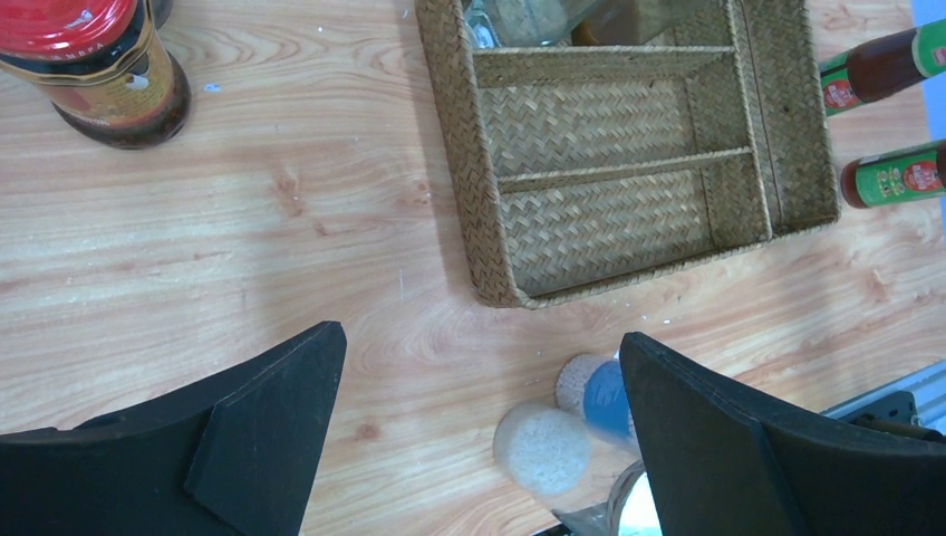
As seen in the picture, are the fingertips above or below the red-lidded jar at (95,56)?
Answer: The fingertips appear below the red-lidded jar at (95,56) in the picture.
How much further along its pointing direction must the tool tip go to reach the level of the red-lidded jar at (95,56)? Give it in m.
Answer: Estimated 0.094 m.
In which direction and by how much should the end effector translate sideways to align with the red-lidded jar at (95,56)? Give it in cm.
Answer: Approximately 14.7 cm to the left.
